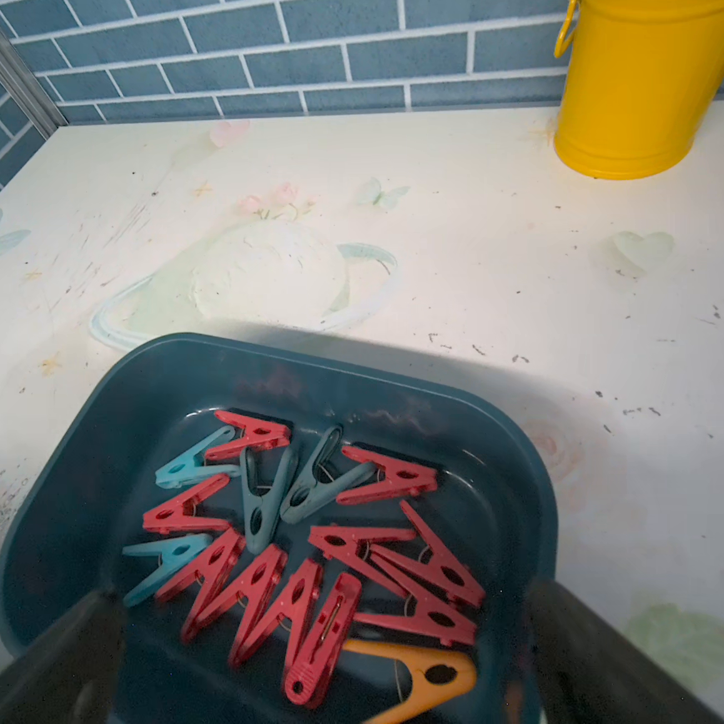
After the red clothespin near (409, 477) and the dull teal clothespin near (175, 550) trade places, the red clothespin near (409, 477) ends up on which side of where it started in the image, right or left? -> left
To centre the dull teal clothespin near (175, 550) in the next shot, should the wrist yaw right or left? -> left
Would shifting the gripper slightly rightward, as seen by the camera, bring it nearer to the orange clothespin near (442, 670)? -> yes
